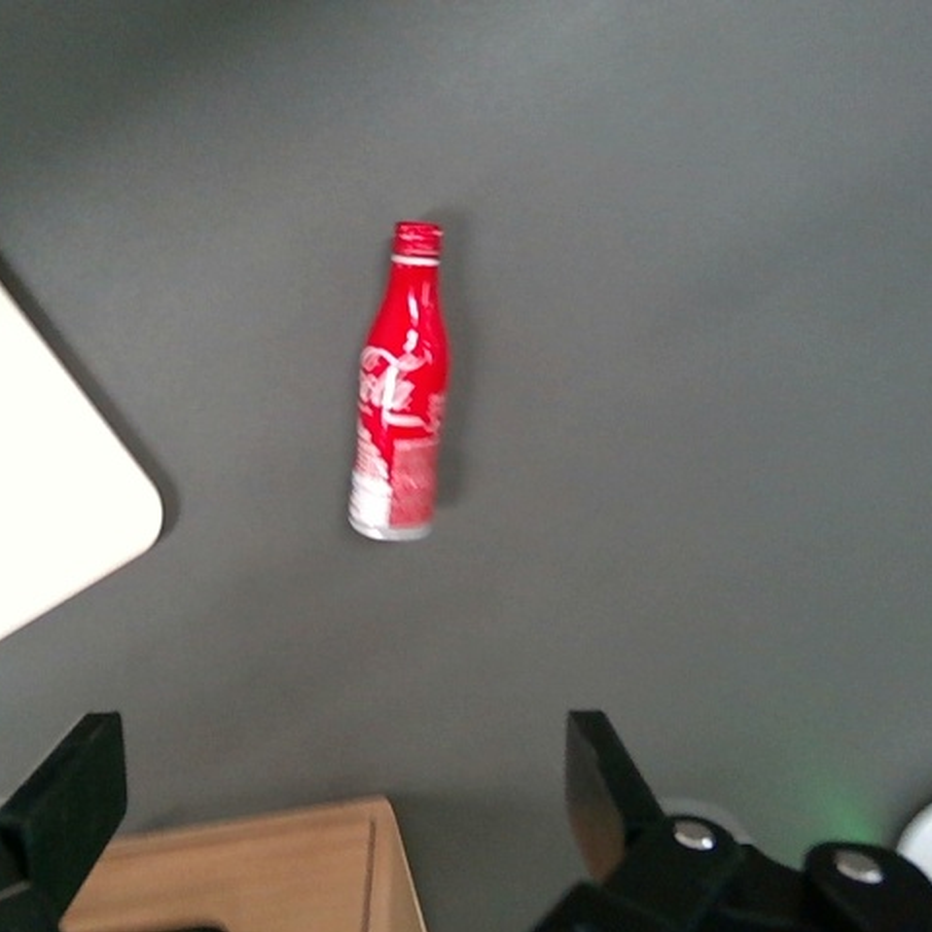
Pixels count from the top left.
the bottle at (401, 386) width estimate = 5 centimetres.
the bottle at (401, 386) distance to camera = 43 centimetres.
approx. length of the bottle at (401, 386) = 19 centimetres.
